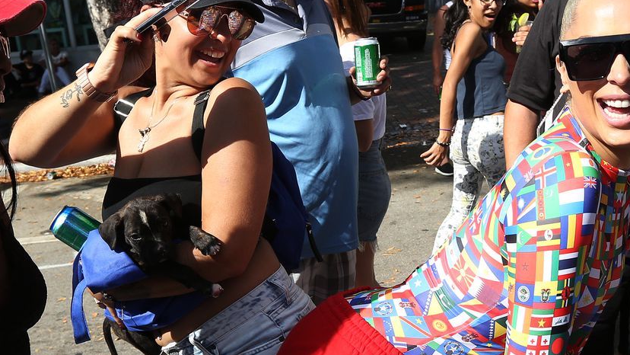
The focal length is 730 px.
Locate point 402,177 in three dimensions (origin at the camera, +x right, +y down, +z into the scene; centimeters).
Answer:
(83, 0, 691)

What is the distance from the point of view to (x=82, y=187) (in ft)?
24.0

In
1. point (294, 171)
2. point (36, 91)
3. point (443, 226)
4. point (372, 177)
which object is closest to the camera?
point (294, 171)

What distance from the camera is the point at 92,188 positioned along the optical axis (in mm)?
7199

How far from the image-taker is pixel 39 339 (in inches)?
173

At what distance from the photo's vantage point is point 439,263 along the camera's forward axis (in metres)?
1.80

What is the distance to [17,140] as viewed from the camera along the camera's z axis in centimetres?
212

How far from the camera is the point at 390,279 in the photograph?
474 cm

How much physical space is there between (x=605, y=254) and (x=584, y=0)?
0.63 m

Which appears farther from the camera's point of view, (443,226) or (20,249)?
(443,226)

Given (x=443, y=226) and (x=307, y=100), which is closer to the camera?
(x=307, y=100)

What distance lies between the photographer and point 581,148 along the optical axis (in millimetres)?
1631

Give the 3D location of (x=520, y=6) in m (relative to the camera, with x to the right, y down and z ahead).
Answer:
(1.43, -1.20, 5.06)

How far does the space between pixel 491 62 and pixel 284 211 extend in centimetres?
297

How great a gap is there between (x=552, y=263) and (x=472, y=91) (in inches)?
125

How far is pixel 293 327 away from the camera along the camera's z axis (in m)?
1.96

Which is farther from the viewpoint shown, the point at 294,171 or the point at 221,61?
the point at 294,171

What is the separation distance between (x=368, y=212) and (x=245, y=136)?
168cm

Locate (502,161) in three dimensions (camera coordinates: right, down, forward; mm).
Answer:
(1081, -98, 4227)

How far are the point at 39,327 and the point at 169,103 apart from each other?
10.1ft

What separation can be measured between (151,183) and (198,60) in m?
0.35

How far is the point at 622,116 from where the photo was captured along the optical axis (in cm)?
166

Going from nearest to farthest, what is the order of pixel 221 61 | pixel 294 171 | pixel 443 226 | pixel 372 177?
pixel 221 61, pixel 294 171, pixel 372 177, pixel 443 226
